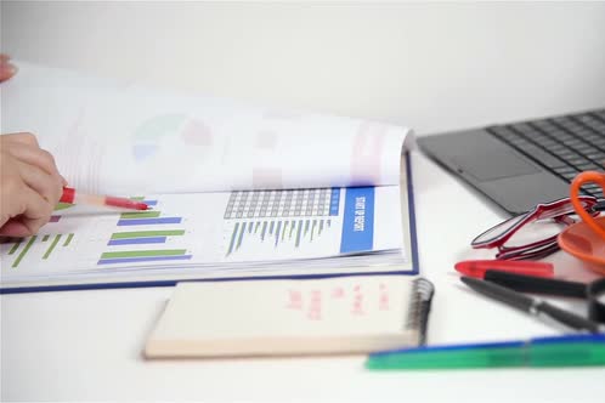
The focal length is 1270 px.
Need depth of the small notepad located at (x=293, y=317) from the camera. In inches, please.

26.4 in

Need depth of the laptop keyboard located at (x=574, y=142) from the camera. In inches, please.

36.9 in

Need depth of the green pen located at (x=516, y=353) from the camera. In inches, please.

25.2 in

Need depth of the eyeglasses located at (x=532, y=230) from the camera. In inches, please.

31.6 in

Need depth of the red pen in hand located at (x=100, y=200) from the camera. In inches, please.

32.5 in

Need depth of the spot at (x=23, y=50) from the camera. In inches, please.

39.8 in

